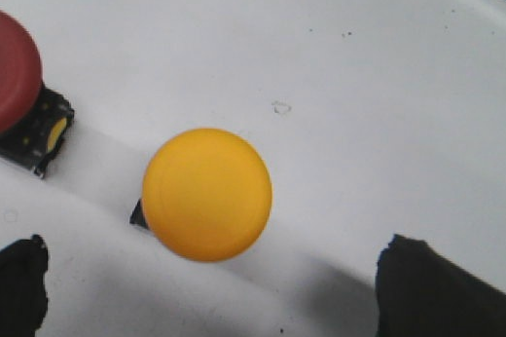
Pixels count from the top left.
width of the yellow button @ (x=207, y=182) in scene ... 38 millimeters
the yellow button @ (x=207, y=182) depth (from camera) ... 138 millimeters
